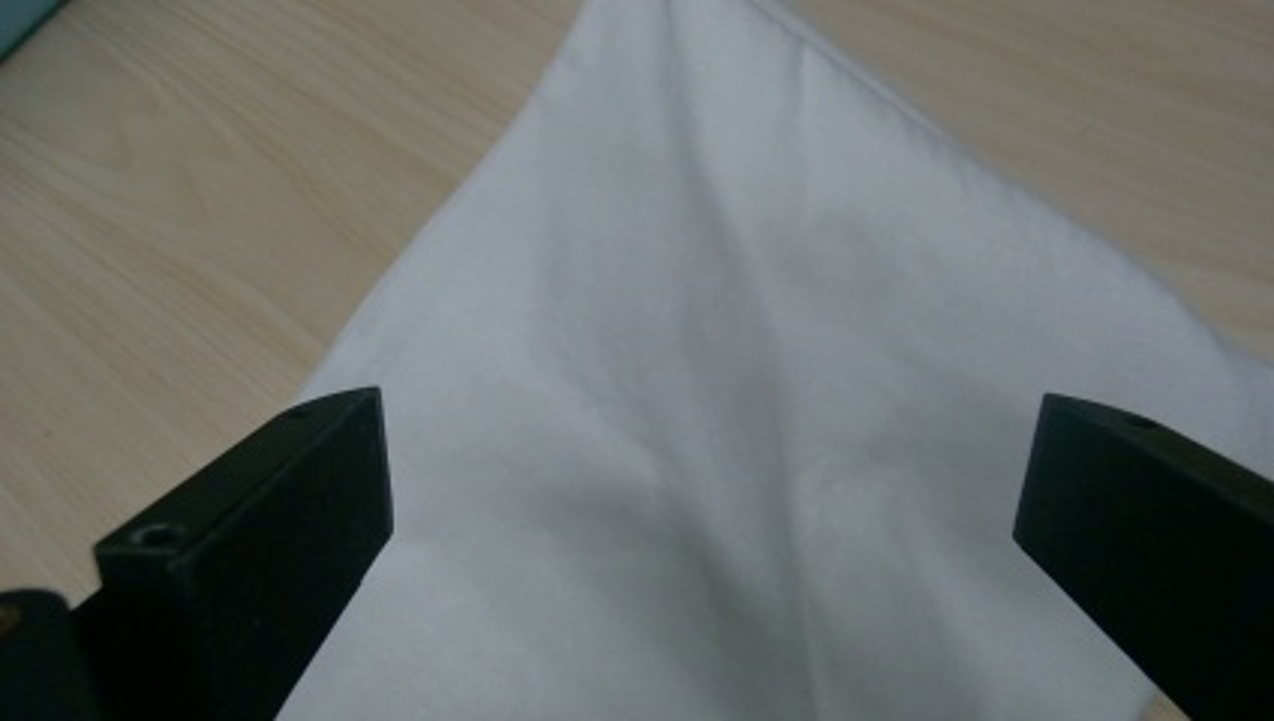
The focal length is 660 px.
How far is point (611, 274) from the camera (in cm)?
14.6
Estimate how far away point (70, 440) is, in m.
0.185
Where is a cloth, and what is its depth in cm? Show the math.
Pixel: (722, 392)
Edges: (326, 360), (1254, 360)
Size in pixels = 1254 − 326 = 928 px
True size ≈ 20.4 cm
Depth = focal length × true size ÷ size in pixels = 660 × 20.4 ÷ 928 = 14.5 cm
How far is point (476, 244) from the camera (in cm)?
16.1
